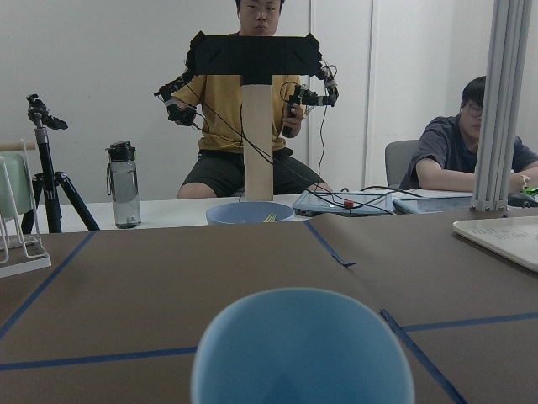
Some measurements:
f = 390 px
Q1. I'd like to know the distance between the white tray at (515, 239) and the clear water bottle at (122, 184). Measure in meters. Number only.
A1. 0.901

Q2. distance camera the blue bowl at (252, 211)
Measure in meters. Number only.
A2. 0.952

